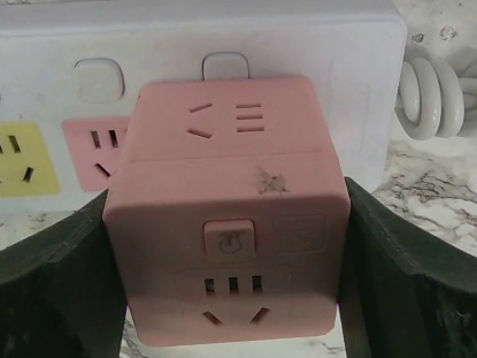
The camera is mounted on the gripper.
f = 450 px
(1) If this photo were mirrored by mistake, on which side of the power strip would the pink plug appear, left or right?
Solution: left
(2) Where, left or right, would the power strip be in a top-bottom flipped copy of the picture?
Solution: left
